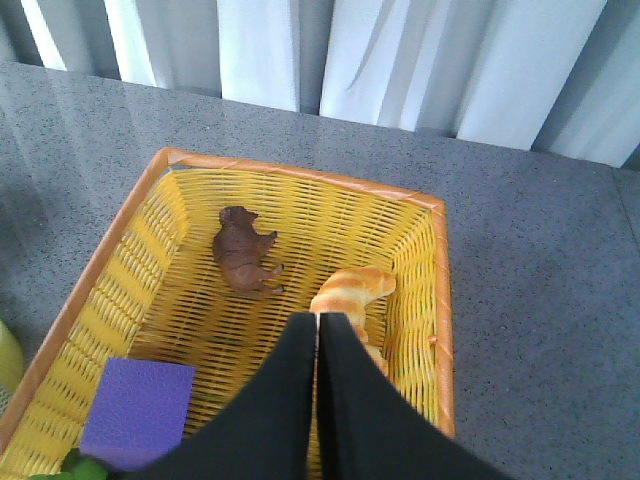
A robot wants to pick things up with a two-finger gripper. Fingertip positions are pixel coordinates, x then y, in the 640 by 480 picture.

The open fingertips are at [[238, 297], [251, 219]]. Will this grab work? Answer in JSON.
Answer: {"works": false, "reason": "blocked"}

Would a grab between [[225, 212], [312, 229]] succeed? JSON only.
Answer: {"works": false, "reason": "slips"}

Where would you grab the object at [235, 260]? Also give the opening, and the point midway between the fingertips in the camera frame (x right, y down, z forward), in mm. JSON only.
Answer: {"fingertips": [[201, 259], [288, 251]], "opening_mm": 83, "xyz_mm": [-68, 26, 473]}

